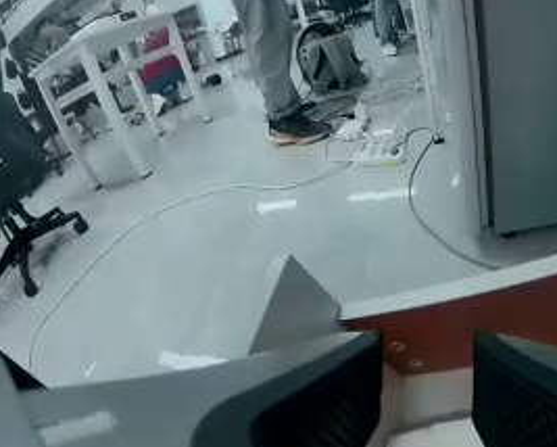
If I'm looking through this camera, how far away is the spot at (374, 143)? Maybe 1.11 m.
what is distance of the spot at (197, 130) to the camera Its depth is about 2.28 m.
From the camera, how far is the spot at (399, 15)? I'd say 2.21 m.
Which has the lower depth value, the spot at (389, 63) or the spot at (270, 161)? That would be the spot at (270, 161).
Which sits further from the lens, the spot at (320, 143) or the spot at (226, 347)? The spot at (320, 143), it's more distant.
